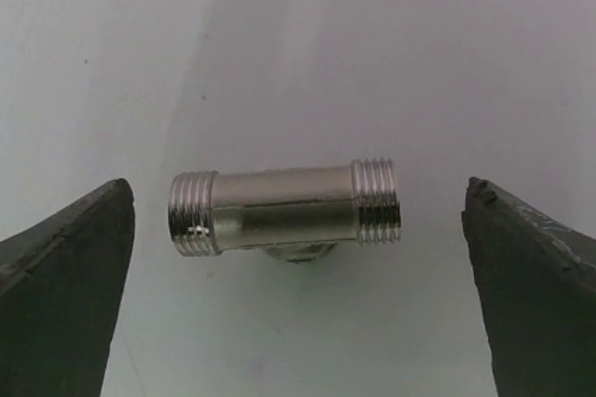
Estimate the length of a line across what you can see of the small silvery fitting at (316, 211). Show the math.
Actual size ≈ 5.1 cm
Endpoints: (168, 222), (399, 206)
Size in pixels = √((399 − 168)² + (222 − 206)²) = 232 px
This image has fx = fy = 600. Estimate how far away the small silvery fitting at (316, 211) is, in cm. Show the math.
Distance = focal length × actual size / size in pixels = 600 × 5.1 / 232 = 13.2 cm
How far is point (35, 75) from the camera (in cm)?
18.1
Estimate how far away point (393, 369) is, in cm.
15.4
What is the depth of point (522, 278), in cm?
10.9
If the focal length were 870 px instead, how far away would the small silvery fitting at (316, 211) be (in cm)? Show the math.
Distance = focal length × actual size / size in pixels = 870 × 5.1 / 232 = 19.1 cm
